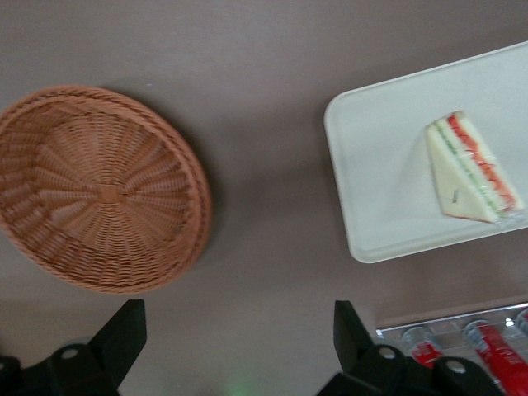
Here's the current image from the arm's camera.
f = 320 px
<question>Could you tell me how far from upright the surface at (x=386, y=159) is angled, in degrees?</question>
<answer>about 90 deg</answer>
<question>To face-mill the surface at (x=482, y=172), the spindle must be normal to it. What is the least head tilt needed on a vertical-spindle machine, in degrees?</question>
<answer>about 52 deg</answer>
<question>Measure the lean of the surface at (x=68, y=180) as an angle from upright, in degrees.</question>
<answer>about 86 deg</answer>
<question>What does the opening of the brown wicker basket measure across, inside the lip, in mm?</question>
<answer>about 268mm</answer>
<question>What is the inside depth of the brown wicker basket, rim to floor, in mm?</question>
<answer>about 51mm</answer>
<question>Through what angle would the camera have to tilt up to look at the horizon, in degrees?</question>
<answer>about 67 deg</answer>
